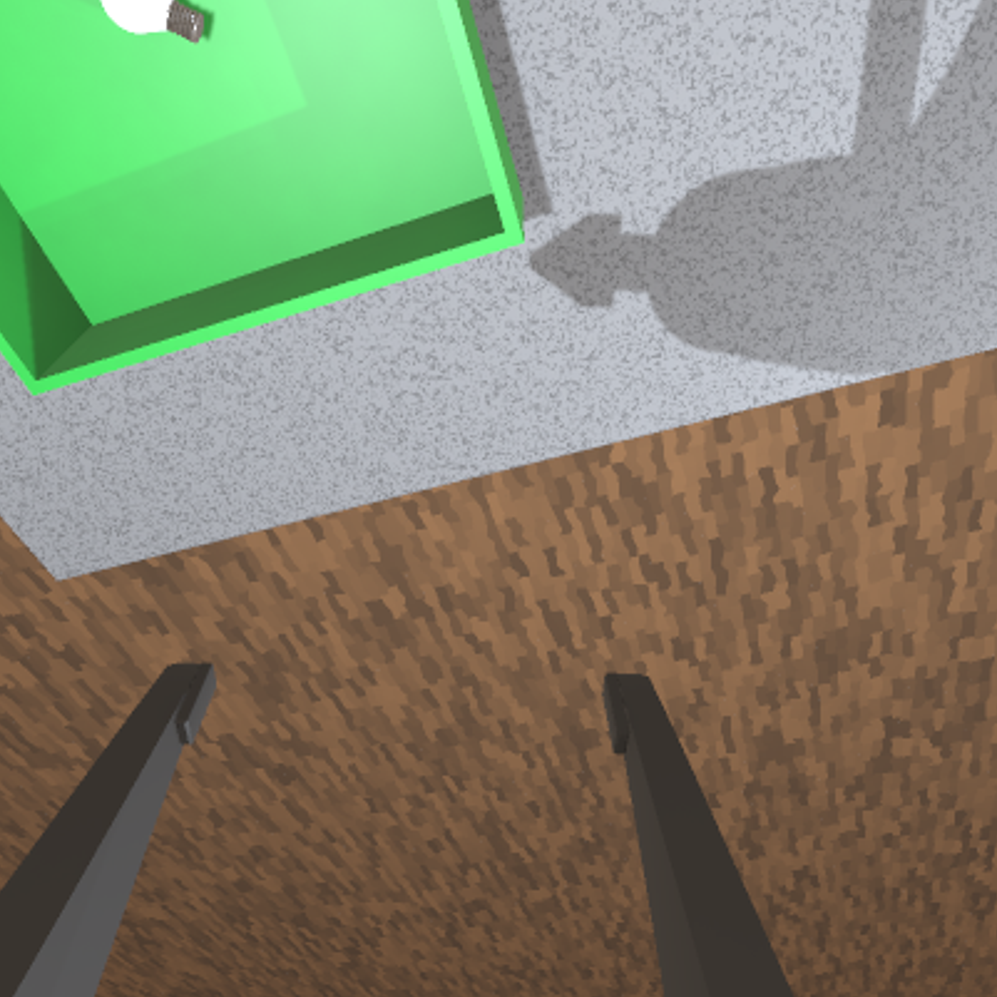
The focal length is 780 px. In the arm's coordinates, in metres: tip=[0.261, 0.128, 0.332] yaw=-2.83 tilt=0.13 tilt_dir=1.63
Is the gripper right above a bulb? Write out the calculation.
Bulb: at (145, 1)
Spot straight below the gripper: (476, 182)
Error right in the picture ≈ -0.156 m
Error up in the picture ≈ 0.080 m
Picture right, in the arm's axes = (cos(yaw), sin(yaw)) = (cos(-2.83), sin(-2.83)) = (-0.952, -0.307)
Picture up, in the arm's axes = (-sin(yaw), cos(yaw)) = (0.307, -0.952)
Move = error right × picture right + error up × picture up = -0.156 × (-0.952, -0.307) + 0.080 × (0.307, -0.952) = (0.173, -0.028) m
Goal = tip + move = (0.261, 0.128) + (0.173, -0.028) = (0.434, 0.100) m
Length of the move = √(0.173² + (-0.028)²) = 0.175 m
Lined up (within 0.02 m)? 0.175 ≥ 0.02, so no
